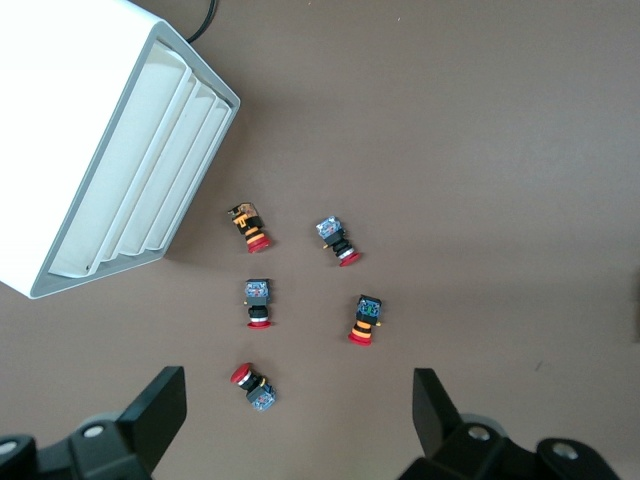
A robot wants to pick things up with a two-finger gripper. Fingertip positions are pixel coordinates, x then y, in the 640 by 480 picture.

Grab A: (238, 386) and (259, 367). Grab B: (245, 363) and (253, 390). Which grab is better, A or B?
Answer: A

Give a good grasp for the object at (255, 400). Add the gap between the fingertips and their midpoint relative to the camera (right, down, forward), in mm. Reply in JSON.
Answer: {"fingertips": [[243, 393], [267, 374]], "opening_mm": 54, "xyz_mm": [-114, 235, 650]}

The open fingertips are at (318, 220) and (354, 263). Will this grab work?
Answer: Yes

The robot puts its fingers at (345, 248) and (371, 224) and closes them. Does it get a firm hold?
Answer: No

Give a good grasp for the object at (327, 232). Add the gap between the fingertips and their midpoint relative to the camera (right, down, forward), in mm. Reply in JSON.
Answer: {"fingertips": [[324, 250], [352, 232]], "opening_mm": 53, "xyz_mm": [24, -5, 621]}

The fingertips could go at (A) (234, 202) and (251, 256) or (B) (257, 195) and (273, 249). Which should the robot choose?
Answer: A

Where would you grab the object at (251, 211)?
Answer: [[237, 233], [265, 219]]

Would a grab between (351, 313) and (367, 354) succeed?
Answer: No

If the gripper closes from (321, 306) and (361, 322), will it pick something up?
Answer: No

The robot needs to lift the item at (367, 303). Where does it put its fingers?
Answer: [[349, 313], [382, 323]]

